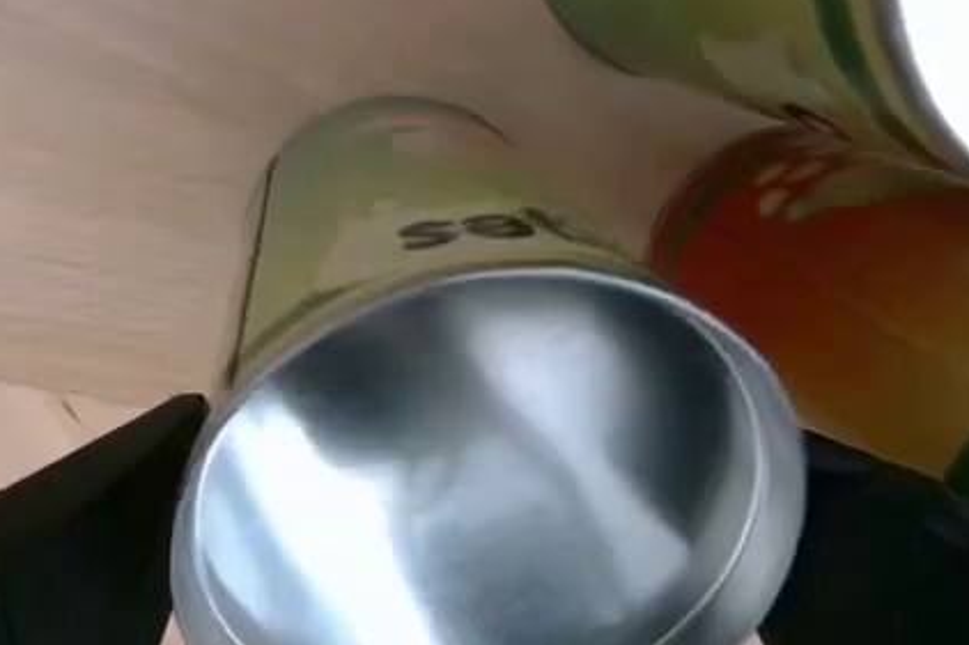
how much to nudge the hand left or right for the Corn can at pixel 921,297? 7.5 cm to the right, approximately.
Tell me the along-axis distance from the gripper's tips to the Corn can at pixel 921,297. 1.5 cm in the pointing direction.
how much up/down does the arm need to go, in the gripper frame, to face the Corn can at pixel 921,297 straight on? That's 1.3 cm up, gripper frame.
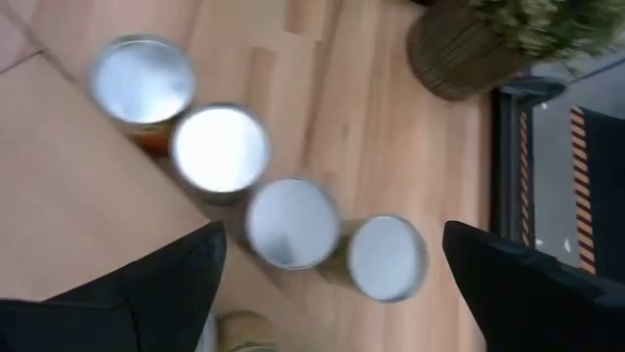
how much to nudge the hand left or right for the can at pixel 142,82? 13.5 cm to the left, approximately.
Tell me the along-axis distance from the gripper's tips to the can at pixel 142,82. 14.6 cm in the pointing direction.
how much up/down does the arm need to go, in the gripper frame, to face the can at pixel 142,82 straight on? That's 4.0 cm up, gripper frame.
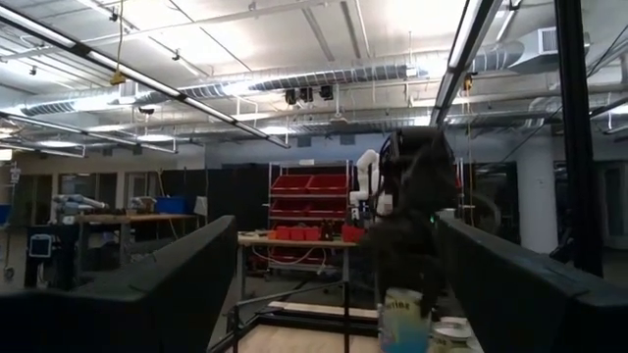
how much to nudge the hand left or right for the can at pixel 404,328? 10.2 cm to the right, approximately.
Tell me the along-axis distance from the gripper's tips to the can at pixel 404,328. 21.8 cm in the pointing direction.
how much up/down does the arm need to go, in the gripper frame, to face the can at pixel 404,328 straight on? That's 26.2 cm down, gripper frame.
